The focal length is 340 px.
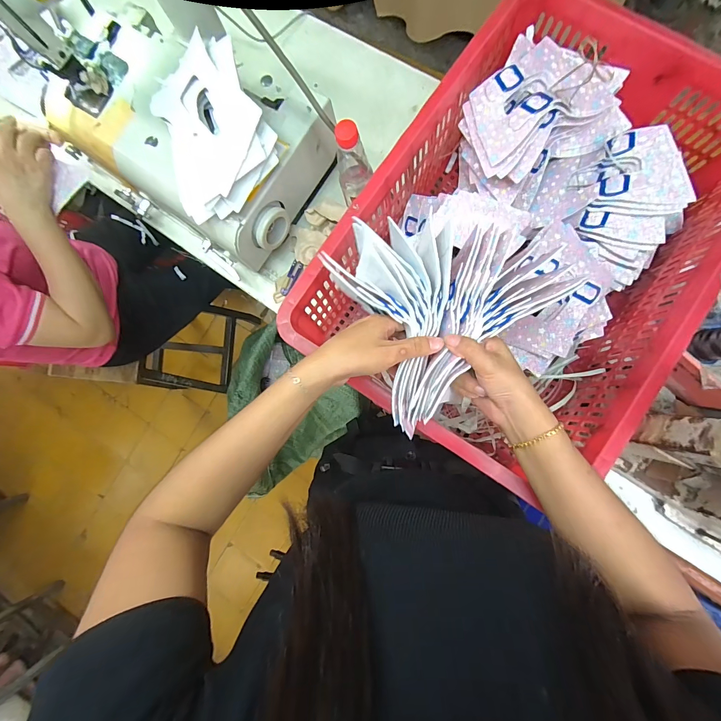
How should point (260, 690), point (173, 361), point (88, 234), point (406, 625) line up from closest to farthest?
point (260, 690) → point (406, 625) → point (88, 234) → point (173, 361)

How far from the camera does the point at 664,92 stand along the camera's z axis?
18.74 inches

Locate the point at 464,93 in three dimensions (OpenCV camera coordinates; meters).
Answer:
(0.149, -0.383, 0.482)

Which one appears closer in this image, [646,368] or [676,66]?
[646,368]

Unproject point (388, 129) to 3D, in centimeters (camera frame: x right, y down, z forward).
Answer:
(5.3, -43.1, 62.9)

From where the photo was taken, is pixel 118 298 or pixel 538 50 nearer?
pixel 538 50

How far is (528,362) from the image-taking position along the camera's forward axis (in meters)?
0.494

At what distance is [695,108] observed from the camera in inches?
18.60

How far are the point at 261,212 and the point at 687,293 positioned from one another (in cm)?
59.5

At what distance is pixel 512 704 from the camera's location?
0.161m

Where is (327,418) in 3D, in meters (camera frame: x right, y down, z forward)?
(-0.087, 0.151, 0.881)

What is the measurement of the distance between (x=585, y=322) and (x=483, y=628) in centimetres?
44.1

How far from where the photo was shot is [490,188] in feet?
1.714

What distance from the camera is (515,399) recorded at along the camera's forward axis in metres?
0.334

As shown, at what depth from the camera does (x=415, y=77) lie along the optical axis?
62.5 cm

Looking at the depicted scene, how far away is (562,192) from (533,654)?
58.4cm

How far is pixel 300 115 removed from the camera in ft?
1.700

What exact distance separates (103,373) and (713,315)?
125.4 centimetres

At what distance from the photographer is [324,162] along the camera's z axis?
1.953 feet

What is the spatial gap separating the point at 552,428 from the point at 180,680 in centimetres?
33.8

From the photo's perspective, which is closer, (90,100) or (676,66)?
(676,66)

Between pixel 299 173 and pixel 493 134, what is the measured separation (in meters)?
0.302

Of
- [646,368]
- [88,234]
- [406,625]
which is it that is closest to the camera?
[406,625]
